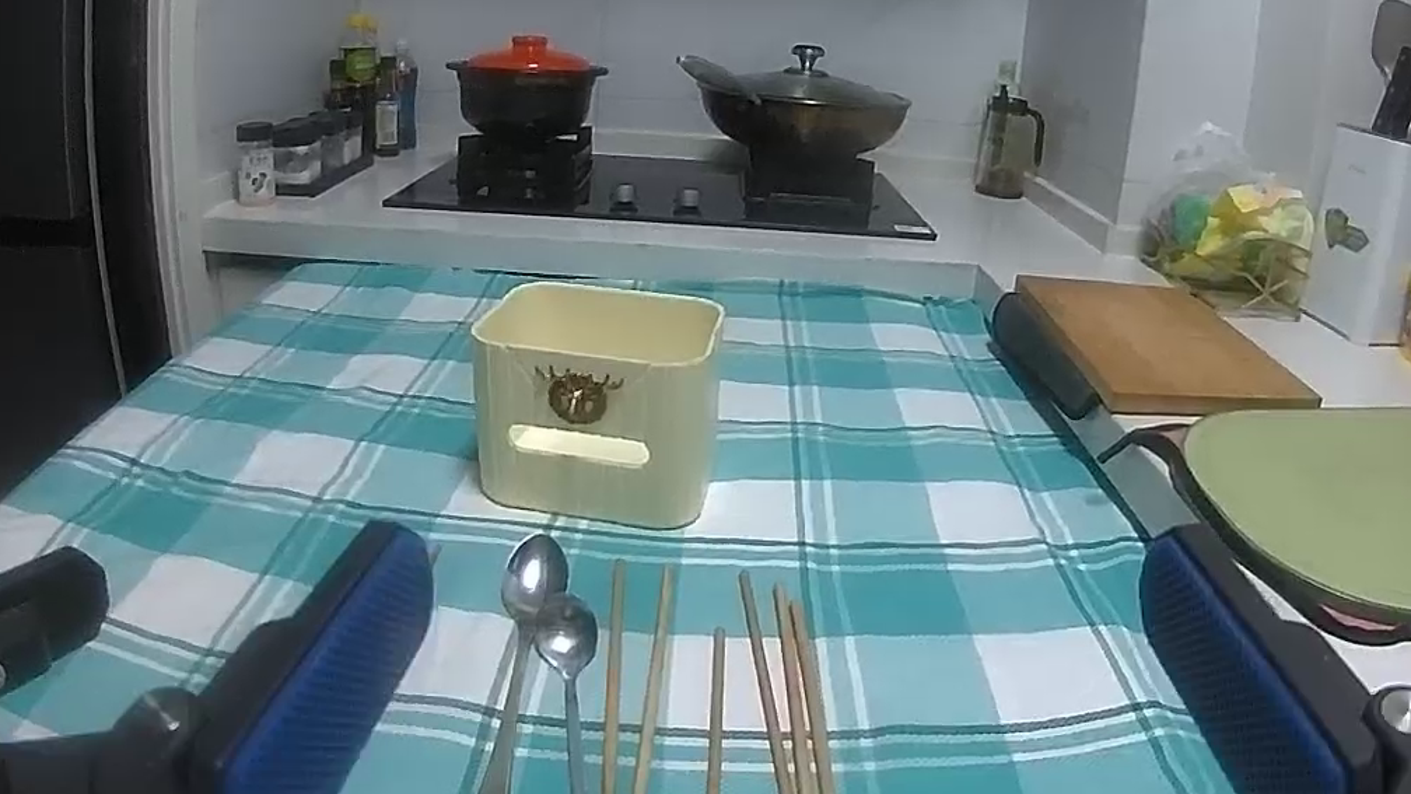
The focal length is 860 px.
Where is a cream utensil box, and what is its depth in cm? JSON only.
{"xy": [598, 387], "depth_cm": 52.9}
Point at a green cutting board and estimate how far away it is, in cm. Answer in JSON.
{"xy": [1407, 518], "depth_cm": 46.2}
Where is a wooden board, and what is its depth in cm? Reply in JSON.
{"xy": [1149, 349], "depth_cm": 73.6}
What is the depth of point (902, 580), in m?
0.525
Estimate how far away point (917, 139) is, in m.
1.579
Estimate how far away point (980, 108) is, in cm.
156.2
